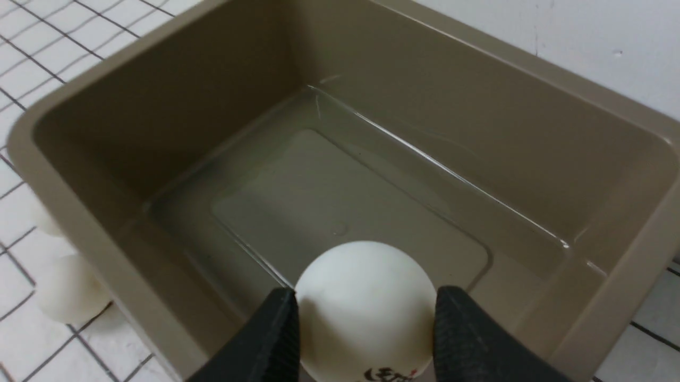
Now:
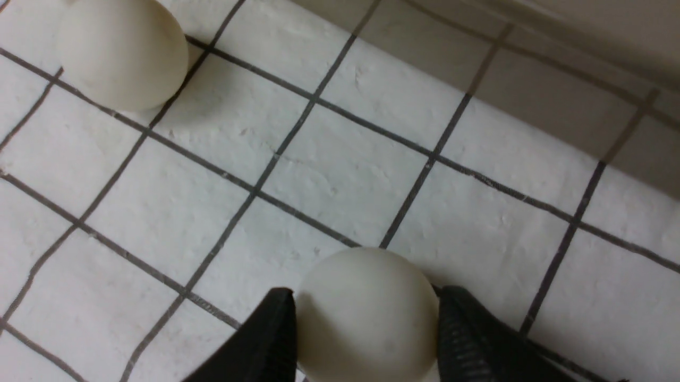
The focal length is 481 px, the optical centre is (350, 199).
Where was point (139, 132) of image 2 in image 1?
[71, 333]
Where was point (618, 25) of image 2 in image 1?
hidden
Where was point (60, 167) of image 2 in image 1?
[20, 348]
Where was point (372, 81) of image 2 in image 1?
hidden
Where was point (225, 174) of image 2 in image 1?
[108, 371]
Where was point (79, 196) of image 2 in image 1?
[24, 368]
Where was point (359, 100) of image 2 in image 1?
hidden
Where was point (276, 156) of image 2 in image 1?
[141, 365]
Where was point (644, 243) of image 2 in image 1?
out of view
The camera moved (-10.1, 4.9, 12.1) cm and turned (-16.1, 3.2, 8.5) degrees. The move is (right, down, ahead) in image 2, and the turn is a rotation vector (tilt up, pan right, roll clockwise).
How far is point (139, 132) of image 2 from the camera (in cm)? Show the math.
Match in image 1: (71, 333)
Lens distortion: small
With the camera's turn undone = (71, 333) rotated by (16.1, -3.2, -8.5) degrees = (62, 238)
Shift in y = 238 - 132 = 106 px
Pixels from centre = 238 - 199 = 39 px
Depth = (focal length * move down - pixels from centre * move ahead) / shift = (481 * 4.9 - 39 * 12.1) / 106 = (2356.9 - 471.9) / 106 = 1885 / 106 = 17.8 cm
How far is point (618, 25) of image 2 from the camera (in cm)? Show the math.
Match in image 1: hidden, so can't triangulate
Depth: about 17.1 cm
